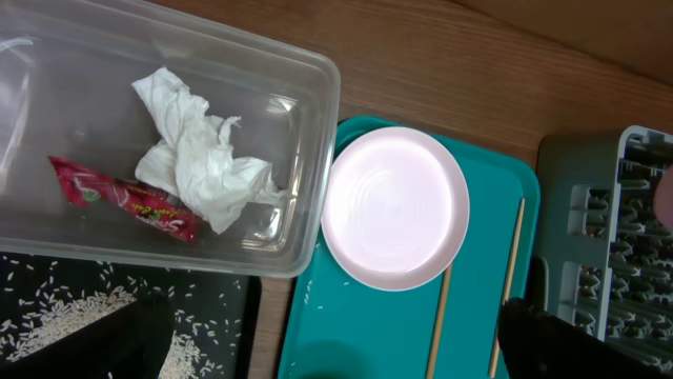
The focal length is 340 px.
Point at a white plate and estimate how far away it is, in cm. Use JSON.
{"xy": [395, 214], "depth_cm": 40.8}
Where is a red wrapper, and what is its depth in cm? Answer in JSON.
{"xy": [87, 185], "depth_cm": 30.0}
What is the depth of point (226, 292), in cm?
35.6
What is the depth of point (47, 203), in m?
0.311
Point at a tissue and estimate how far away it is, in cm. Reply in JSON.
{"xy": [187, 166], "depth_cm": 30.0}
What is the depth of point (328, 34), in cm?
39.2
